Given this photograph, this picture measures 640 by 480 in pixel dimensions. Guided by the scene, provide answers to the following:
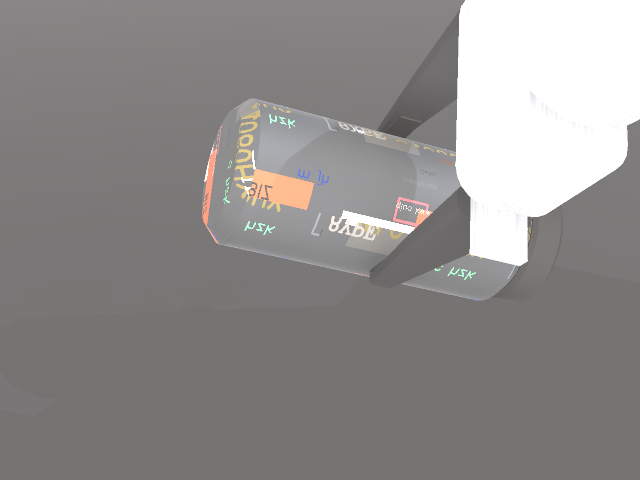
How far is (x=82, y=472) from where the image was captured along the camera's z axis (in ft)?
1.509

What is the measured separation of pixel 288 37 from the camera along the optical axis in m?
1.051

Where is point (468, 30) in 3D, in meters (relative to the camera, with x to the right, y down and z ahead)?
(0.052, -0.073, 0.386)

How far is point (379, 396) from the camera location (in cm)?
50.7

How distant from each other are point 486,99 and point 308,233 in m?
0.109

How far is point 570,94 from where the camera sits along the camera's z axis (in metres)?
0.329

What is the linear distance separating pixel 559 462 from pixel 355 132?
16.0cm

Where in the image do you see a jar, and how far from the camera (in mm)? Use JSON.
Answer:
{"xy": [348, 200], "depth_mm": 441}

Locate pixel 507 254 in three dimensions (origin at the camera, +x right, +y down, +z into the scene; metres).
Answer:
(0.063, 0.005, 0.372)

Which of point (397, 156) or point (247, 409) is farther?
point (247, 409)

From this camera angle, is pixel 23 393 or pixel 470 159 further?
pixel 23 393

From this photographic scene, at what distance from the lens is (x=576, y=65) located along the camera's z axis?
0.319m

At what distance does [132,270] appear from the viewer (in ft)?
2.044

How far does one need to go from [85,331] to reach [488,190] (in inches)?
10.71

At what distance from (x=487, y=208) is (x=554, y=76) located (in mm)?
62

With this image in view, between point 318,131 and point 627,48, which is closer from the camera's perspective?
point 627,48

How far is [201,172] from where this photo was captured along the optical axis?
0.752 meters

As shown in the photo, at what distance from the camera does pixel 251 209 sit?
432 millimetres
